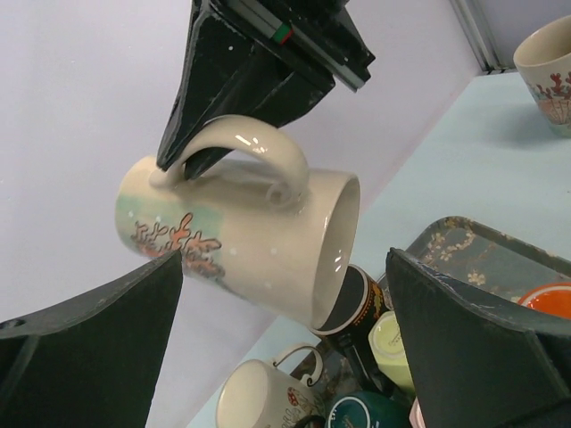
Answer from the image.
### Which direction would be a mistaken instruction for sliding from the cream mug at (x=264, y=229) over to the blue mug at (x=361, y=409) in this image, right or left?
Left.

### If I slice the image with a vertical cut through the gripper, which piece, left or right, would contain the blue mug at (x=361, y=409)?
Right.

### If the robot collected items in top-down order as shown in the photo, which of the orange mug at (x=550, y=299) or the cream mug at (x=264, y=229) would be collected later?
The orange mug.

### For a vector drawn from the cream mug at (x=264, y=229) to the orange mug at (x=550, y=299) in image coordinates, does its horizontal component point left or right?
Right.

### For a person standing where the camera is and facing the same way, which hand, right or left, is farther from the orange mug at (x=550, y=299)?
Left.

